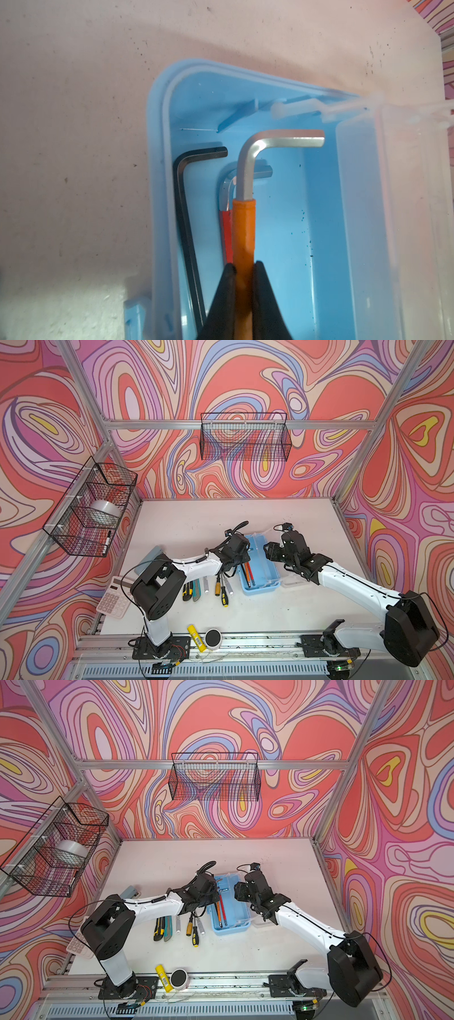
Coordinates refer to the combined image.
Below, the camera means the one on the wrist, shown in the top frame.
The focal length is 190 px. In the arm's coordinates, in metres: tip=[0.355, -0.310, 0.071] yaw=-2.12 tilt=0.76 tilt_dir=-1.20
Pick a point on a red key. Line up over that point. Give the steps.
Red key: pixel (225, 232)
Spot straight below the gripper: (237, 277)
Error right in the picture ≈ 0.017 m (measured parallel to the ground, though from here the point appears left of the landing spot)
Error up in the picture ≈ 0.010 m
Picture right, in the arm's axes = (cos(yaw), sin(yaw)) = (cos(-2.12), sin(-2.12)) = (-0.522, -0.853)
Picture up, in the arm's axes = (-sin(yaw), cos(yaw)) = (0.853, -0.522)
Move = error right × picture right + error up × picture up = 0.017 × (-0.522, -0.853) + 0.010 × (0.853, -0.522) = (0.000, -0.020) m
Goal = tip + move = (0.355, -0.310) + (0.000, -0.020) = (0.355, -0.330) m
Length of the move = √(0.000² + (-0.020)²) = 0.02000 m
Already lined up (within 0.02 m)? 0.02000 ≥ 0.02, so no
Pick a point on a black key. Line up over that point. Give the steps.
Black key: pixel (184, 221)
Spot straight below the gripper: (237, 277)
Error right in the picture ≈ -0.013 m
Error up in the picture ≈ 0.020 m
Picture right, in the arm's axes = (cos(yaw), sin(yaw)) = (cos(-2.12), sin(-2.12)) = (-0.522, -0.853)
Picture up, in the arm's axes = (-sin(yaw), cos(yaw)) = (0.853, -0.522)
Move = error right × picture right + error up × picture up = -0.013 × (-0.522, -0.853) + 0.020 × (0.853, -0.522) = (0.024, 0.001) m
Goal = tip + move = (0.355, -0.310) + (0.024, 0.001) = (0.379, -0.309) m
Length of the move = √(0.024² + 0.001²) = 0.024 m
Already lined up (within 0.02 m)? 0.024 ≥ 0.02, so no
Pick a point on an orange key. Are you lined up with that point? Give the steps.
Orange key: pixel (243, 229)
Spot straight below the gripper: (237, 277)
Error right in the picture ≈ -0.002 m
Error up in the picture ≈ 0.023 m
Picture right, in the arm's axes = (cos(yaw), sin(yaw)) = (cos(-2.12), sin(-2.12)) = (-0.522, -0.853)
Picture up, in the arm's axes = (-sin(yaw), cos(yaw)) = (0.853, -0.522)
Move = error right × picture right + error up × picture up = -0.002 × (-0.522, -0.853) + 0.023 × (0.853, -0.522) = (0.021, -0.010) m
Goal = tip + move = (0.355, -0.310) + (0.021, -0.010) = (0.376, -0.320) m
Length of the move = √(0.021² + (-0.010)²) = 0.023 m
Lined up (within 0.02 m)? 0.023 ≥ 0.02, so no
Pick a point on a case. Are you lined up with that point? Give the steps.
Case: pixel (160, 177)
Spot straight below the gripper: (237, 277)
Error right in the picture ≈ -0.040 m
Error up in the picture ≈ 0.045 m
Picture right, in the arm's axes = (cos(yaw), sin(yaw)) = (cos(-2.12), sin(-2.12)) = (-0.522, -0.853)
Picture up, in the arm's axes = (-sin(yaw), cos(yaw)) = (0.853, -0.522)
Move = error right × picture right + error up × picture up = -0.040 × (-0.522, -0.853) + 0.045 × (0.853, -0.522) = (0.059, 0.011) m
Goal = tip + move = (0.355, -0.310) + (0.059, 0.011) = (0.414, -0.299) m
Length of the move = √(0.059² + 0.011²) = 0.060 m
Lined up (within 0.02 m)? 0.060 ≥ 0.02, so no
